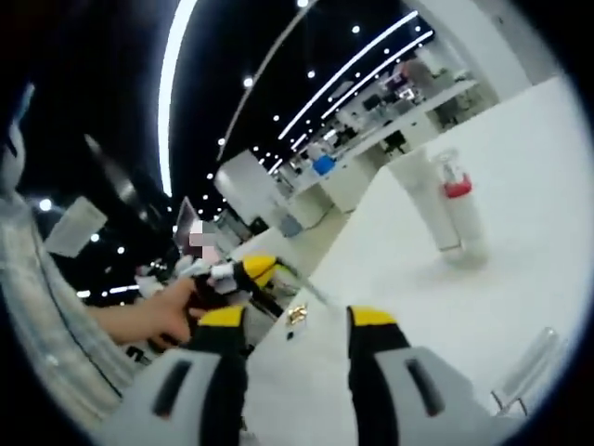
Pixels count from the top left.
How far does the camera sit from the surface at x=158, y=318?
Answer:
About 210 mm from the camera.
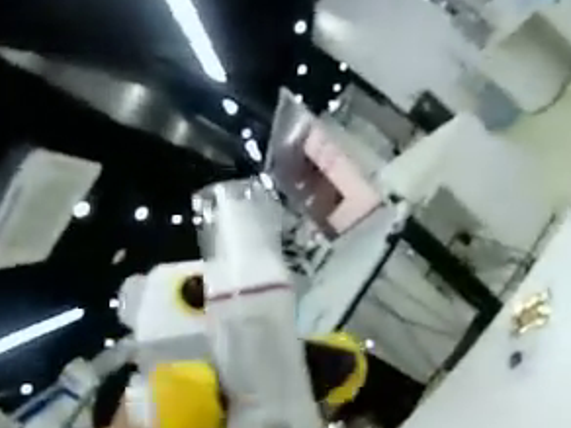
How far does the camera sit from the surface at x=527, y=65?
Answer:
About 2904 mm from the camera.
